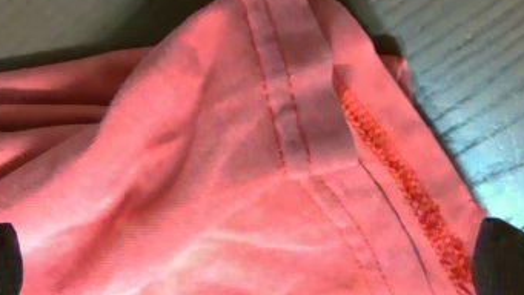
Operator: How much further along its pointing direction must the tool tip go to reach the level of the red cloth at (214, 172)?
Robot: 3.9 centimetres
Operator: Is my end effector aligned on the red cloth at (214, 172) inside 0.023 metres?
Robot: yes
